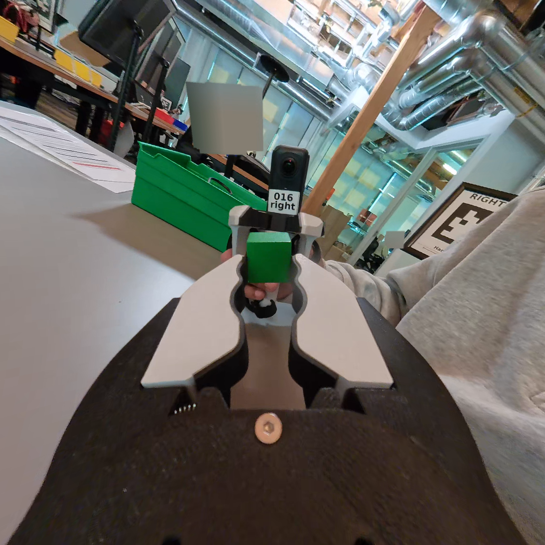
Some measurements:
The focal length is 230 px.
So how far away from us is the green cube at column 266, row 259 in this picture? 129 mm
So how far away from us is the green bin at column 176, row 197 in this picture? 391 mm
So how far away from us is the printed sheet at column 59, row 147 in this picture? 446 mm
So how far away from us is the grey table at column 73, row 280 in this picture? 206 mm
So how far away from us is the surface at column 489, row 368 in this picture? 207 mm
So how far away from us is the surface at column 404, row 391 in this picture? 61 mm
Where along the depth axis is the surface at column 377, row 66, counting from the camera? 3217 mm
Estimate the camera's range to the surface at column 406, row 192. 3584 mm
